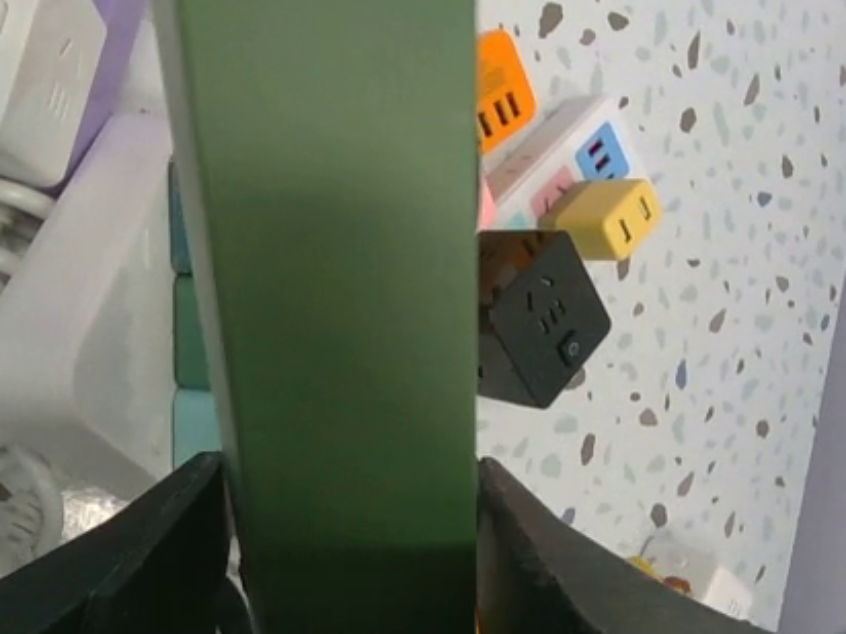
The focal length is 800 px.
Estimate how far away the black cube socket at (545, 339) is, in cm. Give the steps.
Physical size ≈ 7.6 cm
Edge pixels: (545, 232), (545, 407)
Apparent size = 407 - 232 = 175 px
Distance from the camera = focal length · physical size / apparent size = 800 · 7.6 / 175 = 34.7 cm
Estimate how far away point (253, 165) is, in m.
0.089
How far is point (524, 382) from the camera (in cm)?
34.3
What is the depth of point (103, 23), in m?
0.259
